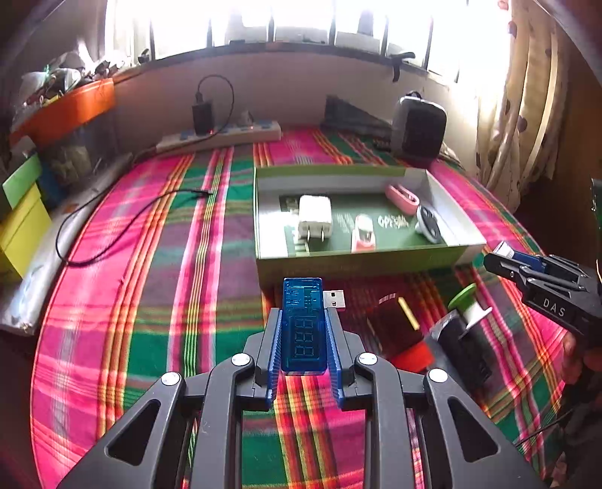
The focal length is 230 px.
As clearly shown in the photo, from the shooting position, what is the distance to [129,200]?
27.2 cm

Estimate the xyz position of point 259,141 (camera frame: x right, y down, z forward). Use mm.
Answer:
(-81, -225, 415)

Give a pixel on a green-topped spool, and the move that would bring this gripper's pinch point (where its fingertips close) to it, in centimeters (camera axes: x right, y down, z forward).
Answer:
(467,301), offset (14.2, 0.4, 2.8)

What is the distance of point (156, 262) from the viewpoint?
20.0 centimetres

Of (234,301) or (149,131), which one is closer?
(234,301)

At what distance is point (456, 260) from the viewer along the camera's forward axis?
8.19 inches

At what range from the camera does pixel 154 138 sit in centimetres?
43.3

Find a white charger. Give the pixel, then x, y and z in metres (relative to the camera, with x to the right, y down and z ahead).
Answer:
(315, 217), at (0.014, -0.036, 0.220)

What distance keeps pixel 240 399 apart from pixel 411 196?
288 millimetres

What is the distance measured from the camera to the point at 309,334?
10.4cm

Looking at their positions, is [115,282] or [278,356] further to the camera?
[115,282]

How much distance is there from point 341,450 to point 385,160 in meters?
0.441

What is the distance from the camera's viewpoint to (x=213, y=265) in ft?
0.664

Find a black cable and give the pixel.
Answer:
[129, 226]

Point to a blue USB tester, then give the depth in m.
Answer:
(303, 324), 0.108 m

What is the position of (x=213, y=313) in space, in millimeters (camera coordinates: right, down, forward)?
(-69, 45, 169)

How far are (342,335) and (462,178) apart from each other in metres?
0.500

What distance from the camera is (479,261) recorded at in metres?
0.224

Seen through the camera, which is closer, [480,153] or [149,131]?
[149,131]

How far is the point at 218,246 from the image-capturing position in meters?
0.218

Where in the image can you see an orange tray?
(72, 109)

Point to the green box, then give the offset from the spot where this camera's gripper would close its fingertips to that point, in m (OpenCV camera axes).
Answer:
(358, 260), offset (0.045, -0.031, 0.047)

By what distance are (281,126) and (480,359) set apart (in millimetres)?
572
